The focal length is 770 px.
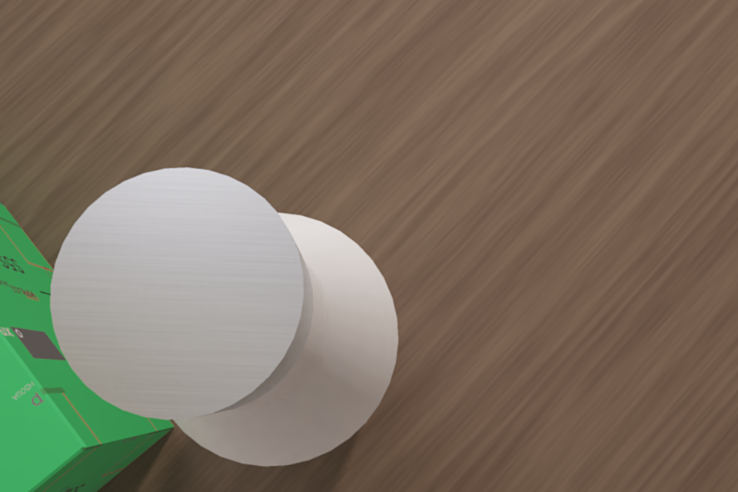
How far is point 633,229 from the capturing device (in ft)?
1.076

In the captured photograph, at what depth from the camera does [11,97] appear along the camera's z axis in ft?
1.107

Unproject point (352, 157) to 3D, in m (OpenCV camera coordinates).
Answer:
(-0.007, -0.038, 0.333)

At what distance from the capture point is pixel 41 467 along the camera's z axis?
0.213 m

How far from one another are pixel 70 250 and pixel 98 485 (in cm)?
23.7

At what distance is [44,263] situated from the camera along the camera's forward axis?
1.045 ft

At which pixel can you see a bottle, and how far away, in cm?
(224, 317), 9.0 cm

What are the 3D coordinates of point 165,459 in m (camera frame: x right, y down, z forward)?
(-0.083, 0.087, 0.311)

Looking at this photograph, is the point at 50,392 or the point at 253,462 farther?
the point at 50,392

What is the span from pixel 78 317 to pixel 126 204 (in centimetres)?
1.4

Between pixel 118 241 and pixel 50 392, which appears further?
pixel 50 392

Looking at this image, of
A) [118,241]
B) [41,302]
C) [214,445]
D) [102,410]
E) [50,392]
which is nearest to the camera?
[118,241]

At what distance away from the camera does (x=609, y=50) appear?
342 mm

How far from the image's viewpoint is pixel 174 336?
0.294 feet

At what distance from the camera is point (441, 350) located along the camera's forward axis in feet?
1.045

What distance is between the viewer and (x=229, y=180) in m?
0.093

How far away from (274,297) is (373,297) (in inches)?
3.18
